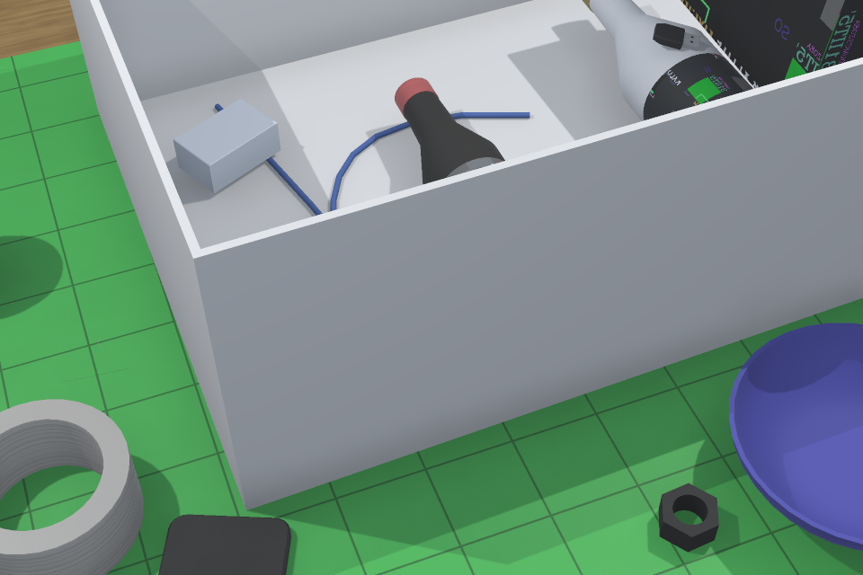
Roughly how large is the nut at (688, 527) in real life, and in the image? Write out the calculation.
Physical size: about 4.0 cm
Endpoints: (687, 483), (690, 551)
Size in the image = sqrt((690 - 687)^2 + (551 - 483)^2) = 68 px
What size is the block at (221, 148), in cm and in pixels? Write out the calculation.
Physical size: about 7.4 cm
Endpoints: (185, 172), (270, 117)
Size in the image = sqrt((270 - 185)^2 + (172 - 117)^2) = 101 px
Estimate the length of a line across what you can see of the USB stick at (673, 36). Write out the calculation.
Physical size: about 3.3 cm
Endpoints: (654, 31), (698, 44)
Size in the image = sqrt((698 - 654)^2 + (44 - 31)^2) = 46 px
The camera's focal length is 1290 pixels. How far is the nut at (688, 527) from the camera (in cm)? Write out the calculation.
Depth = focal length * physical size / size in the image = 1290 * 4.0 / 68 = 75.9 cm
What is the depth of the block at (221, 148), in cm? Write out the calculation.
Depth = focal length * physical size / size in the image = 1290 * 7.4 / 101 = 94.5 cm
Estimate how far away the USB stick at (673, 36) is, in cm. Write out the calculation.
Depth = focal length * physical size / size in the image = 1290 * 3.3 / 46 = 92.5 cm
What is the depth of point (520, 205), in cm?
67.7
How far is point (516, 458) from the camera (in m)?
0.799
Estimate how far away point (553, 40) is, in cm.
107.5
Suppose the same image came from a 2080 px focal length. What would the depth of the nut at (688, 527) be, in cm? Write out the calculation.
Depth = focal length * physical size / size in the image = 2080 * 4.0 / 68 = 122.4 cm
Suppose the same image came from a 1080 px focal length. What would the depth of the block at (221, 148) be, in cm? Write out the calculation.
Depth = focal length * physical size / size in the image = 1080 * 7.4 / 101 = 79.1 cm
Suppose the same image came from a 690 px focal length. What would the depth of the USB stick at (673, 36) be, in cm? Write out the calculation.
Depth = focal length * physical size / size in the image = 690 * 3.3 / 46 = 49.5 cm
